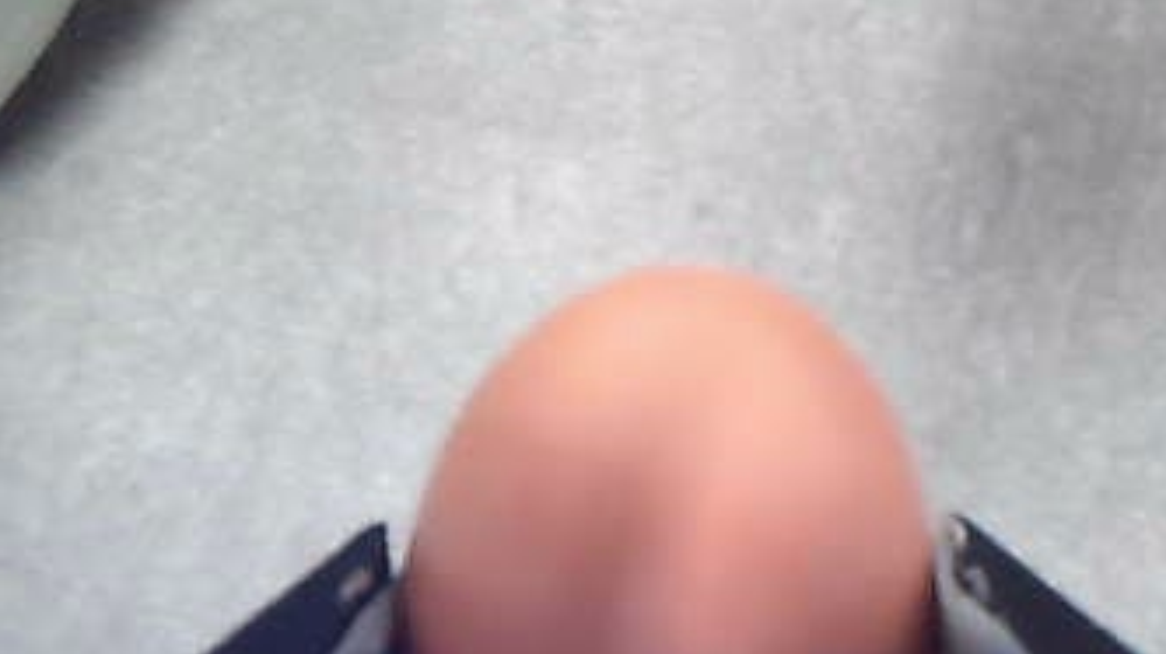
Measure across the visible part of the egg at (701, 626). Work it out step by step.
True size: about 3.9 cm
Edges: (404, 626), (933, 626)
Apparent size = 933 - 404 = 529 px
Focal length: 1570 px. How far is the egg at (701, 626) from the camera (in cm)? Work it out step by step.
Distance = focal length * true size / apparent size = 1570 * 3.9 / 529 = 11.6 cm
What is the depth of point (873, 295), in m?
0.268
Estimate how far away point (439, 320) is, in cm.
27.6
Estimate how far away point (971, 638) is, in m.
0.112
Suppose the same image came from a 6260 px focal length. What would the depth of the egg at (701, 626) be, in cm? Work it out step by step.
Distance = focal length * true size / apparent size = 6260 * 3.9 / 529 = 46.2 cm
